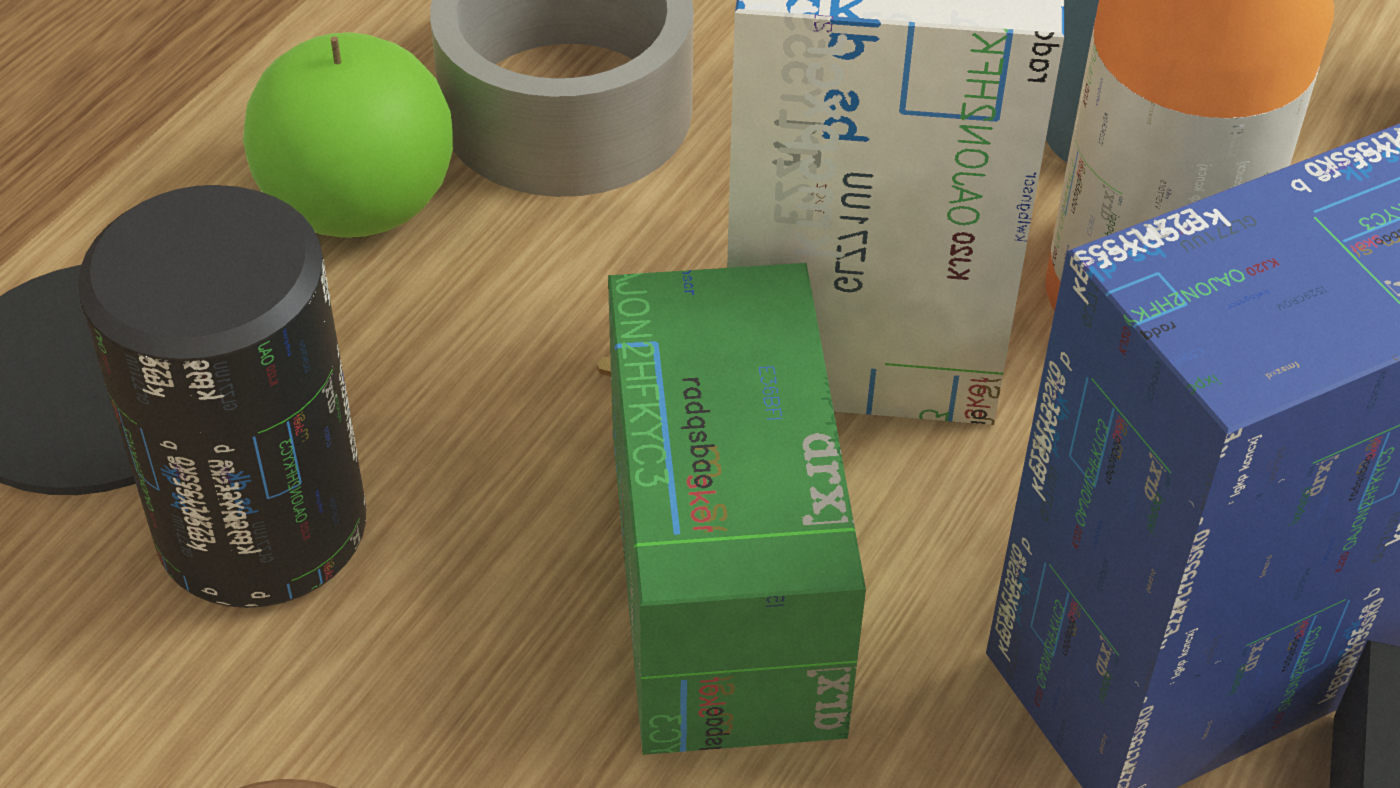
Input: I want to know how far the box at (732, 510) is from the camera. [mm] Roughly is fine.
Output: The estimated depth of the box at (732, 510) from the camera is 584 millimetres.
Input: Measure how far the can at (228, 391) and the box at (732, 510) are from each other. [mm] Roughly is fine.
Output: The can at (228, 391) and the box at (732, 510) sit about 140 millimetres from each other.
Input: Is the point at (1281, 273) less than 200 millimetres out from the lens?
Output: No
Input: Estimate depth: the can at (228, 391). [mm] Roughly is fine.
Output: The distance between the lens and the can at (228, 391) is 575 millimetres.
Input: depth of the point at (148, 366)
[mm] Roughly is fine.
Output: Relative to the camera, the point at (148, 366) sits at a depth of 567 millimetres.
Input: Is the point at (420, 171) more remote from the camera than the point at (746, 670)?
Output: Yes
